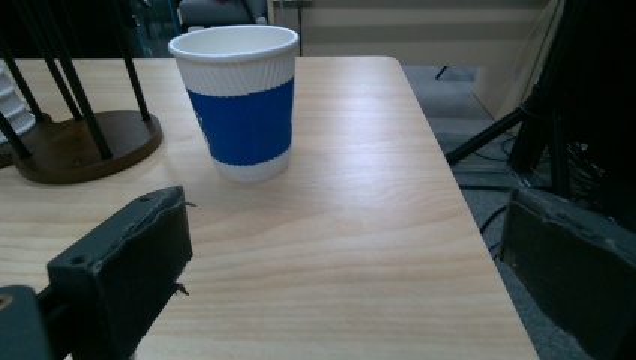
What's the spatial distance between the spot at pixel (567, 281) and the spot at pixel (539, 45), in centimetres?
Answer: 172.9 cm
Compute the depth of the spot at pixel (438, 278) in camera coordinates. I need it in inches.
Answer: 6.5 in
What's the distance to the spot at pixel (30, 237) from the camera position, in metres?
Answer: 0.195 m
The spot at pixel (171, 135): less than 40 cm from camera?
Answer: yes
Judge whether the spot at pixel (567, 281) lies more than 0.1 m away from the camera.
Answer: no
